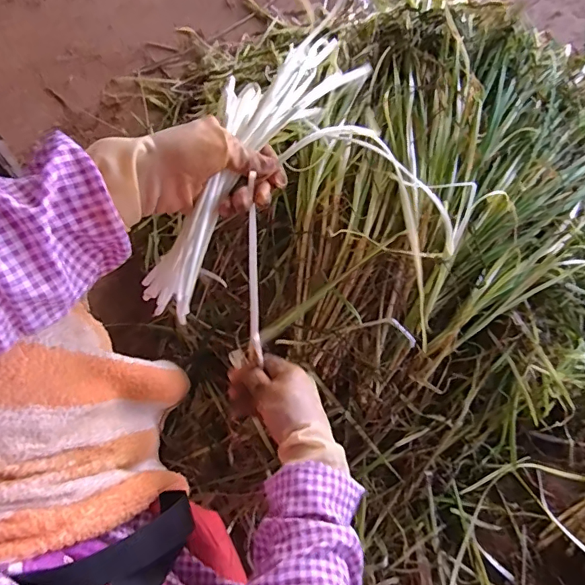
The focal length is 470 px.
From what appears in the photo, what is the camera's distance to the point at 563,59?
2.328ft

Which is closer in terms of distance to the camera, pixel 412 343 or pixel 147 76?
pixel 412 343

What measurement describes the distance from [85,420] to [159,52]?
842 millimetres

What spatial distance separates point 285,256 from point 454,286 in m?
0.231

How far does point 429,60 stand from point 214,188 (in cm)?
42.8

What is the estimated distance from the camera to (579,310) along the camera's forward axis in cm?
72.7

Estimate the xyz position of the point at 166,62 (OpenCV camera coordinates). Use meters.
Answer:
(-0.261, -0.477, 0.968)

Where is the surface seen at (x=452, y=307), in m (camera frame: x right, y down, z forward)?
(0.216, 0.020, 0.633)

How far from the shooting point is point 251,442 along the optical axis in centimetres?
67.4

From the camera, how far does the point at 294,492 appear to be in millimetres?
391

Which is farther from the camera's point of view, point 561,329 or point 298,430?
point 561,329

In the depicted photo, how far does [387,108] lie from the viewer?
61.1cm

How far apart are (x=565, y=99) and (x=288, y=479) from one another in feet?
2.123

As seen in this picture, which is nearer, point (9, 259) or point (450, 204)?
point (9, 259)

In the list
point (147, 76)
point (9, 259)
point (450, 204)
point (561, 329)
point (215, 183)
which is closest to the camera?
point (9, 259)

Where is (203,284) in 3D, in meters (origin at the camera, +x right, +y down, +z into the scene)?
(-0.133, -0.013, 0.697)

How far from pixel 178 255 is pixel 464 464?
531 millimetres

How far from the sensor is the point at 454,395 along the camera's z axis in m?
0.663

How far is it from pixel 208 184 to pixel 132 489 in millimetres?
284

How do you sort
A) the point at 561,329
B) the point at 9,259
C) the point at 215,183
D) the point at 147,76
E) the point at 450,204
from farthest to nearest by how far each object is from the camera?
the point at 147,76
the point at 561,329
the point at 450,204
the point at 215,183
the point at 9,259

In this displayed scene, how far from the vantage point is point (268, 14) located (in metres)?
1.032

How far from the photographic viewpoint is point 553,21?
1.053m

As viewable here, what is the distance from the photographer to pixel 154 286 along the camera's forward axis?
416 millimetres
